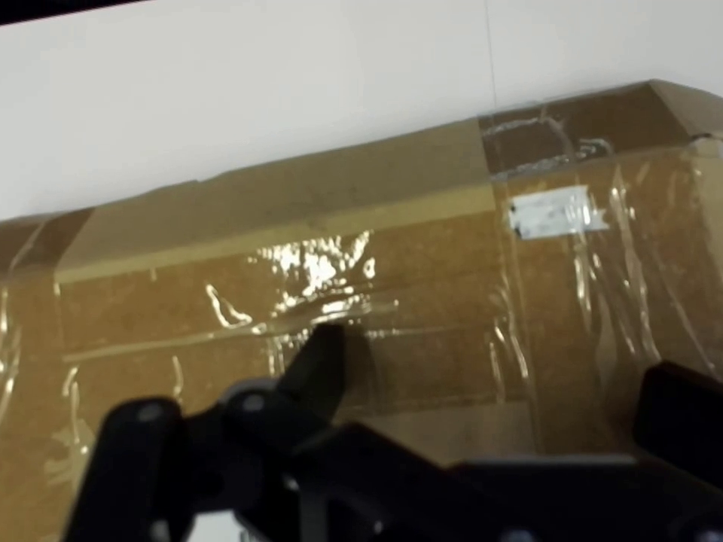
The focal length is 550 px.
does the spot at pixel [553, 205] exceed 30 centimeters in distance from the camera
No.
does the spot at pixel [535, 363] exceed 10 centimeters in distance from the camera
Yes.
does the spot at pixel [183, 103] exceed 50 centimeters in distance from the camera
No.
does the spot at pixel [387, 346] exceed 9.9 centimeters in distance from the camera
Yes.
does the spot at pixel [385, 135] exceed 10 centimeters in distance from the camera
Yes.
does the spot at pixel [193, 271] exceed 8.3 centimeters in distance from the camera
Yes.
